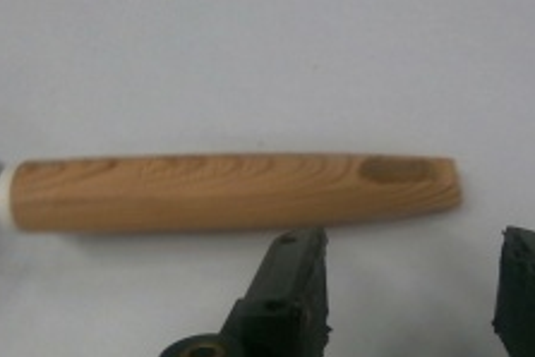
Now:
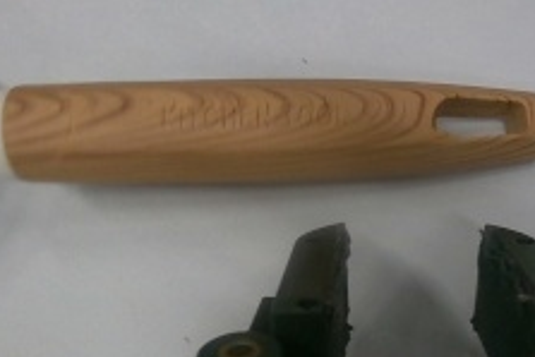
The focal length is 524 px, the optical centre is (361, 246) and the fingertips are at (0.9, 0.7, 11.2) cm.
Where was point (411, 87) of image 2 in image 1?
[344, 154]
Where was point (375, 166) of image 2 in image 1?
[316, 210]
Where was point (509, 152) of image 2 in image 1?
[427, 197]
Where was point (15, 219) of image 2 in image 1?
[21, 269]
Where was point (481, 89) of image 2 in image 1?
[401, 155]
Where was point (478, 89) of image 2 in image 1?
[398, 155]
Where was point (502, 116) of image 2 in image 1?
[418, 170]
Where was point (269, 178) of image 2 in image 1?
[230, 222]
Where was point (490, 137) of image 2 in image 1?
[409, 183]
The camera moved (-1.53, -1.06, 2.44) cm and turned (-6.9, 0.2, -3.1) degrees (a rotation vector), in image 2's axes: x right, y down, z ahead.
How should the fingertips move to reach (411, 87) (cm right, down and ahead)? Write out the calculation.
In image 1: (344, 154)
Lens distortion: small
Without the rotation = (344, 154) rotated by (6.9, -0.2, 3.1) degrees = (349, 86)
Disparity in x = 349 - 411 = -62 px
Pixels from centre = 349 - 361 = -12 px
Depth = (focal length * move right - pixels from centre * move ahead) / disparity = (524 * (-1.53) - (-12) * 2.44) / (-62) = (-801.72 - (-29.28)) / (-62) = -772.44 / (-62) = 12.5 cm
Right of the camera = (x - centre x) * depth / focal length = (411 - 361) * 12.5 / 524 = 1.2 cm
Down from the camera = (y - centre y) * depth / focal length = (87 - 246) * 12.5 / 524 = -3.8 cm
From the fingertips = (right, down, depth) - fingertips = (1.2, -3.8, 12.5) - (0.9, 0.7, 11.2) = (0.3, -4.5, 1.3) cm
Between the fingers? no
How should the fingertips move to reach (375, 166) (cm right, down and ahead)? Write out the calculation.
In image 1: (316, 210)
Lens distortion: small
Without the rotation = (316, 210) rotated by (6.9, -0.2, 3.1) degrees = (317, 143)
Disparity in x = 317 - 375 = -58 px
Pixels from centre = 317 - 361 = -44 px
Depth = (focal length * move right - pixels from centre * move ahead) / disparity = (524 * (-1.53) - (-44) * 2.44) / (-58) = (-801.72 - (-107.36)) / (-58) = -694.36 / (-58) = 12.0 cm
Right of the camera = (x - centre x) * depth / focal length = (375 - 361) * 12.0 / 524 = 0.3 cm
Down from the camera = (y - centre y) * depth / focal length = (166 - 246) * 12.0 / 524 = -1.8 cm
From the fingertips = (right, down, depth) - fingertips = (0.3, -1.8, 12.0) - (0.9, 0.7, 11.2) = (-0.6, -2.5, 0.8) cm
Between the fingers? no
